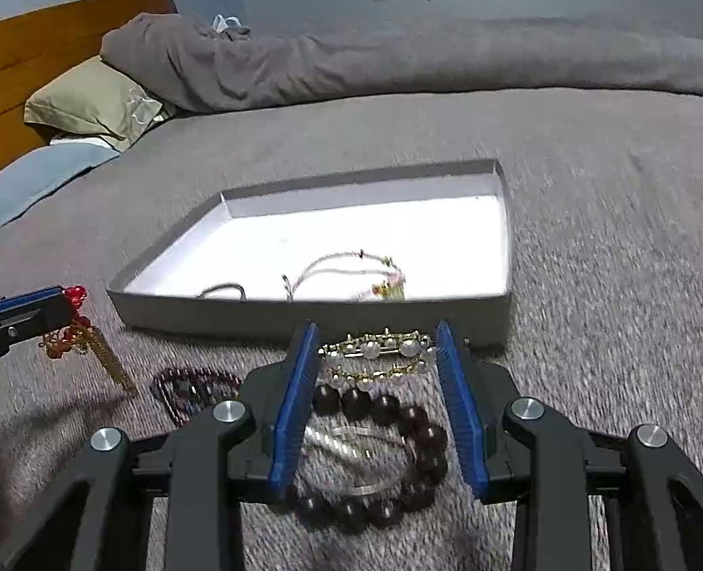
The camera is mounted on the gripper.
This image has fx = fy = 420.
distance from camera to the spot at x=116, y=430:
7.3 cm
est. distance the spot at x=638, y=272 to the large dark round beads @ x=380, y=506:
21.5 cm
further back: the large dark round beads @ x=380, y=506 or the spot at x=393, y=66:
The spot at x=393, y=66
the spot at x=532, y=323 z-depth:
22.5 cm
